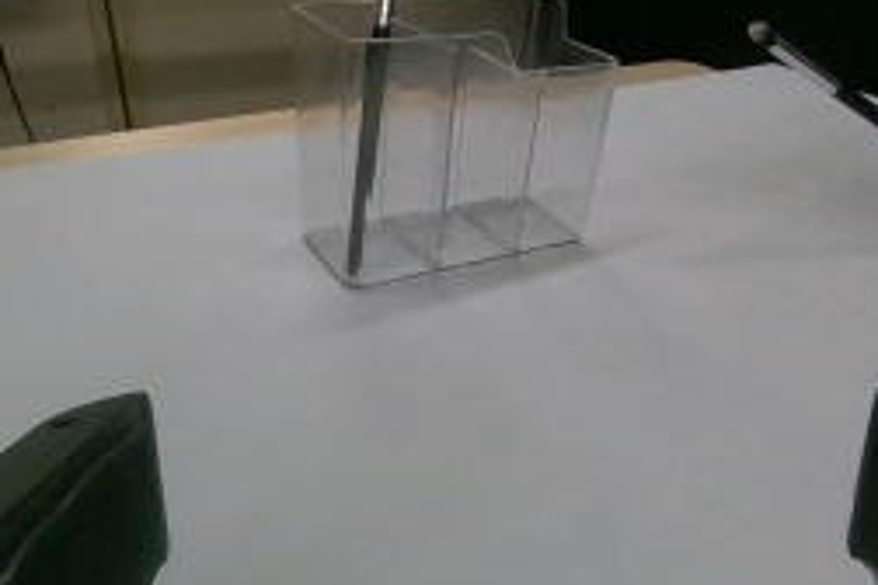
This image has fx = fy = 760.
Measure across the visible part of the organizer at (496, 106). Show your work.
Actual size ~ 13.2 cm
Edges: (301, 144), (604, 134)
Apparent size = sqrt((604 - 301)**2 + (144 - 134)**2) = 303 px
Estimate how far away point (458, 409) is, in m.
0.26
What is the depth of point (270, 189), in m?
0.40
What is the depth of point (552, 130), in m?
0.32
